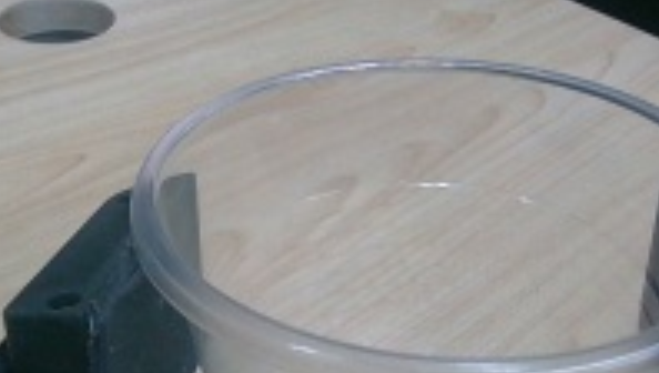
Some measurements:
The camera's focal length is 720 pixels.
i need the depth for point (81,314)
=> 69mm from the camera.
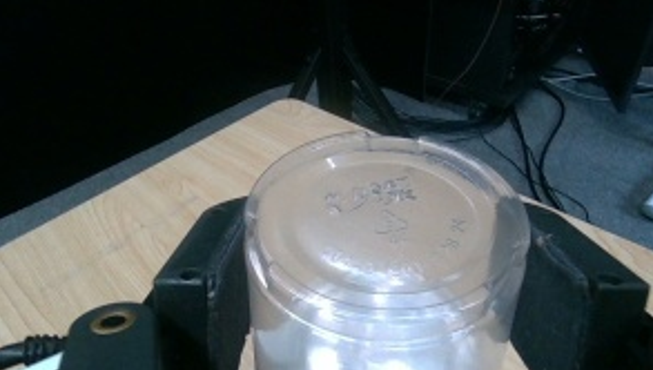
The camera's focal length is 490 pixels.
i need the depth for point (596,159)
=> 1472mm from the camera.
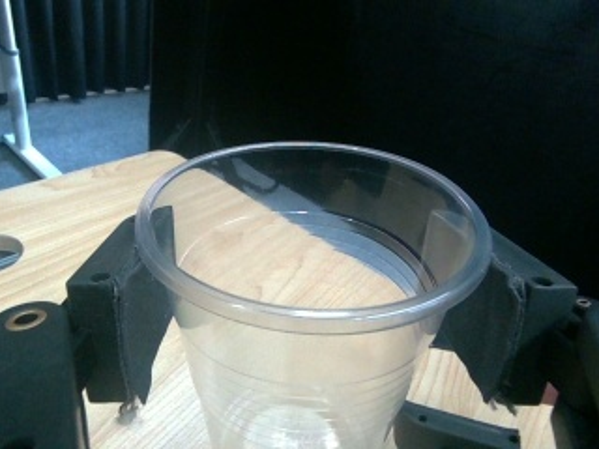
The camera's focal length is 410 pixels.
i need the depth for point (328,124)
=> 1218mm from the camera.
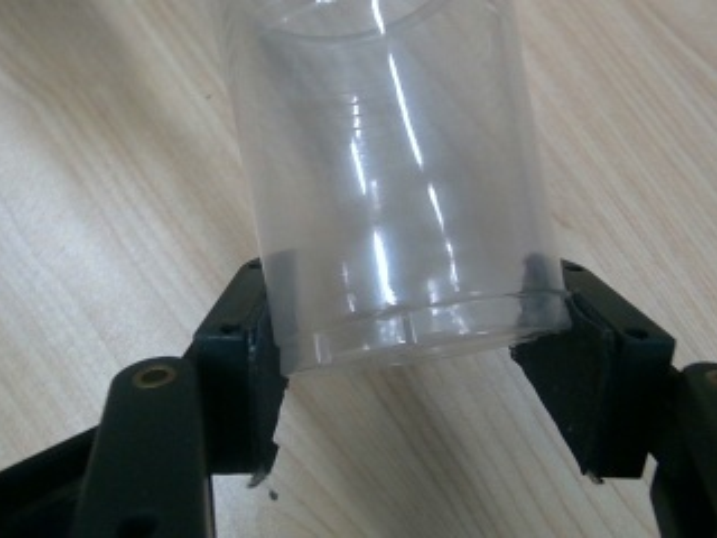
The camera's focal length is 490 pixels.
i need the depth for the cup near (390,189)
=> 77mm from the camera.
